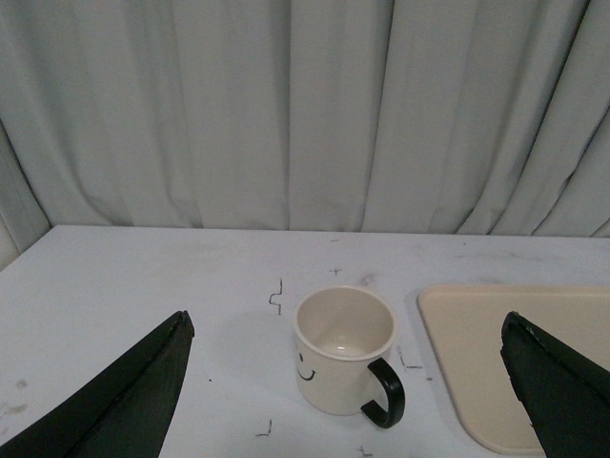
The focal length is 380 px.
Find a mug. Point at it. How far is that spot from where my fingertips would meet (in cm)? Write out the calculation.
Where the fingertips would meet: at (338, 314), depth ~ 10.2 cm
Mug: at (346, 326), depth ~ 40.2 cm
Forward = object depth - fingertip depth = 40.2 - 10.2 = 30.0 cm
Right of the fingertips ~ 3.5 cm
Down from the fingertips ~ 7.6 cm
Straight-line distance = sqrt(forward**2 + right**2 + down**2) = sqrt(30.0**2 + 3.5**2 + 7.6**2) = 31.1 cm
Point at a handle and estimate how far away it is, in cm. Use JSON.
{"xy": [384, 419], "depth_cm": 32.5}
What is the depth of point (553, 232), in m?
0.623
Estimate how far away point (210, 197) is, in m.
0.579
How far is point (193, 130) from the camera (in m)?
0.507
